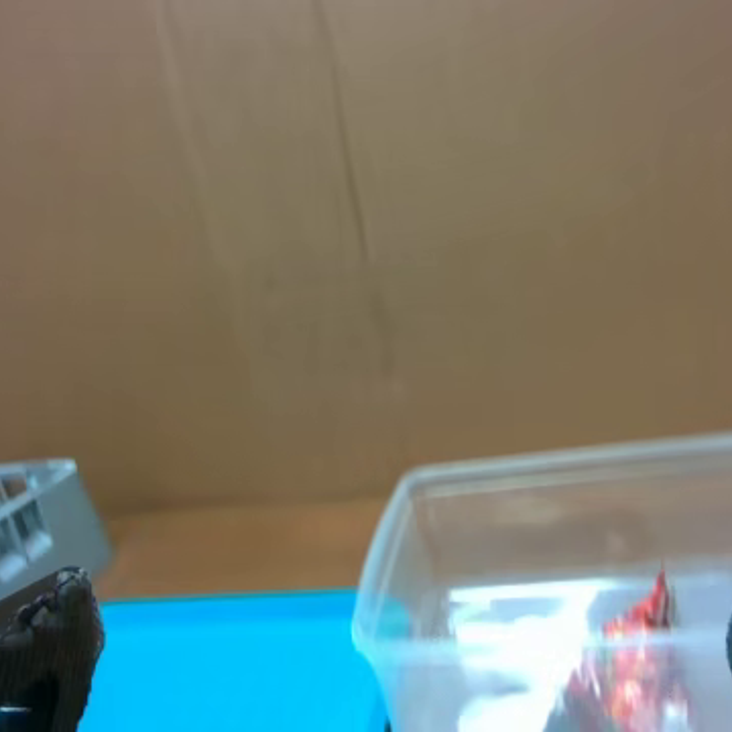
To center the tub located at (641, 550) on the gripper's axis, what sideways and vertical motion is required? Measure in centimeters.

16.1 cm right, 24.3 cm down

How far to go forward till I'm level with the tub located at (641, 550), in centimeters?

~30.0 cm

